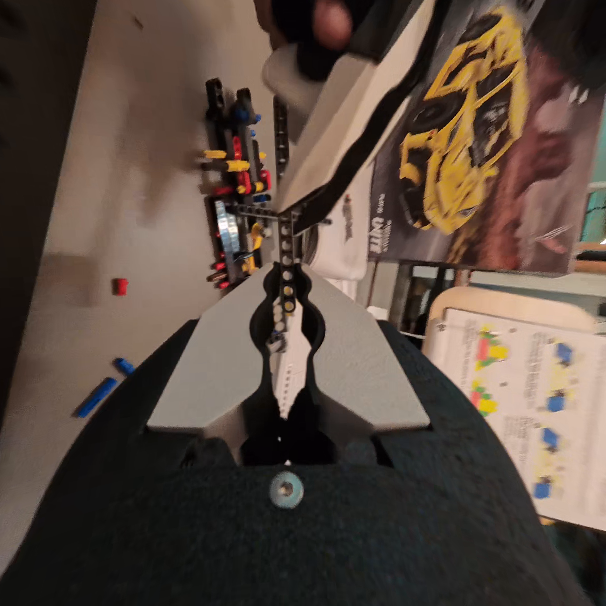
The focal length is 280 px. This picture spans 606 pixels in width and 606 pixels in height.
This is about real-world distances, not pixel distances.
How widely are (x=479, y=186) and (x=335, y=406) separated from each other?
1.454 ft

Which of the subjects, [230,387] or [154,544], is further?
[230,387]

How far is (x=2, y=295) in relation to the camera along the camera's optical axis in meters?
0.111

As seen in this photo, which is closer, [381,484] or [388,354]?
[381,484]

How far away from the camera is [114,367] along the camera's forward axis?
170 mm

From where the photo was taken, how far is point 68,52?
0.116 metres

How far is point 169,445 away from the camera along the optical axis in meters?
0.060

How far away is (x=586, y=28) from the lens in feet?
0.413

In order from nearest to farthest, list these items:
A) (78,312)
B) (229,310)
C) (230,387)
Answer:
(230,387), (229,310), (78,312)

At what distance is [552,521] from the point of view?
45.2 centimetres

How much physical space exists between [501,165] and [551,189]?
2.57 inches

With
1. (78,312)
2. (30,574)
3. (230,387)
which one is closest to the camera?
(30,574)

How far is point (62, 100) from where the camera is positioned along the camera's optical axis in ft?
0.388

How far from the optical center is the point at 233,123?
195mm

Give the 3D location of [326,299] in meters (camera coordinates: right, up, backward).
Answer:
(0.008, 0.002, -0.107)

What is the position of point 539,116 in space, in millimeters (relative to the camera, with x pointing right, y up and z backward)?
(298, 237, -365)

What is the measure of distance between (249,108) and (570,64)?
0.579ft

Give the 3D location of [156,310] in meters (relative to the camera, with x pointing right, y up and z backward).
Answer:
(-0.100, -0.004, -0.187)

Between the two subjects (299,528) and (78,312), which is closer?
(299,528)

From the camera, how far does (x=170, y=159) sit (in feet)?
0.578

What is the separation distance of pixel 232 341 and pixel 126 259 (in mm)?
121

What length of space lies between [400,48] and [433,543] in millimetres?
154

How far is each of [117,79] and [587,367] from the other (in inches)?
25.58
